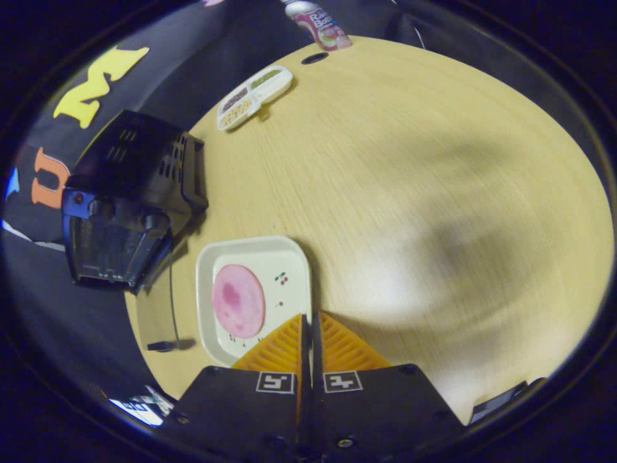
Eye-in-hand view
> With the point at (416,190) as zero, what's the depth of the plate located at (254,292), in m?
Estimated 0.047 m.
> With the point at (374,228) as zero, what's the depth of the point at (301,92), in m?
Estimated 0.083 m.
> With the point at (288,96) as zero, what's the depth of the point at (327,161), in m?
Estimated -0.061 m.
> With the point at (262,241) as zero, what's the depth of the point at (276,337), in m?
Estimated -0.059 m.
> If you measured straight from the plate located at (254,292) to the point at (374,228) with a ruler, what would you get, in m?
0.120 m or so.
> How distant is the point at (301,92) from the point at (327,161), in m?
Looks like 0.156 m.
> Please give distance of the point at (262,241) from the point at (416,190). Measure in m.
roughly 0.126 m
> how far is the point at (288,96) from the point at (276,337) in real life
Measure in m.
Looks like 0.314 m.
